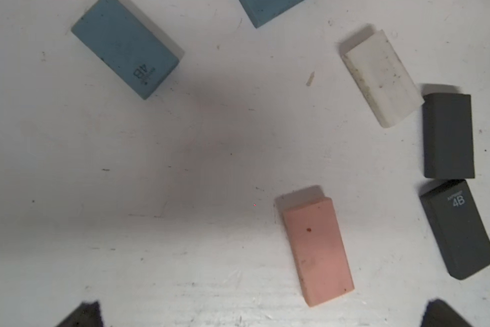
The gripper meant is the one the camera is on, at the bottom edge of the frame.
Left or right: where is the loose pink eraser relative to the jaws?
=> right
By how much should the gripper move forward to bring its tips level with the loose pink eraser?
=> 5.9 cm
